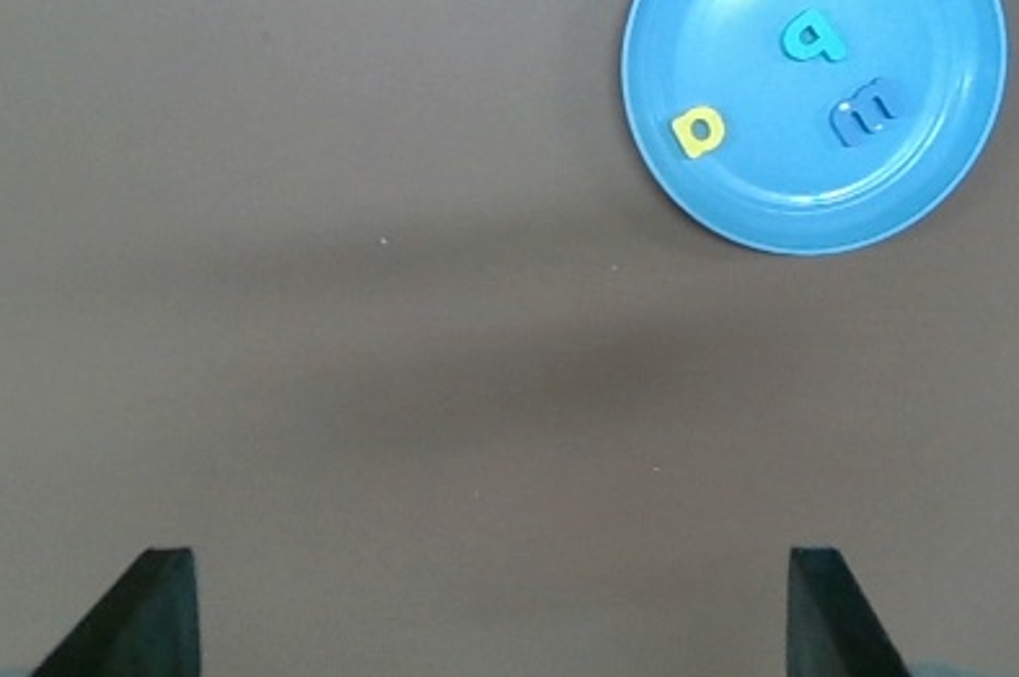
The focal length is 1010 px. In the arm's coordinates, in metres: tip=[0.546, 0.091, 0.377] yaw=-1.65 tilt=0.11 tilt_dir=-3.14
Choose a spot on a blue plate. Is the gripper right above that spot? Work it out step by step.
Blue plate: at (761, 184)
Going straight down, the gripper lands at: (532, 165)
Error right in the image ≈ 0.121 m
Error up in the image ≈ -0.012 m
Image right, in the arm's axes = (cos(yaw), sin(yaw)) = (cos(-1.65), sin(-1.65)) = (-0.079, -0.997)
Image up, in the arm's axes = (-sin(yaw), cos(yaw)) = (0.997, -0.079)
Move = error right · image right + error up · image up = 0.121 · (-0.079, -0.997) + (-0.012) · (0.997, -0.079) = (-0.022, -0.120) m
Target = tip + move = (0.546, 0.091) + (-0.022, -0.120) = (0.524, -0.029) m
Length of the move = √((-0.022)² + (-0.120)²) = 0.122 m
Lined up (within 0.02 m)? 0.122 ≥ 0.02, so no
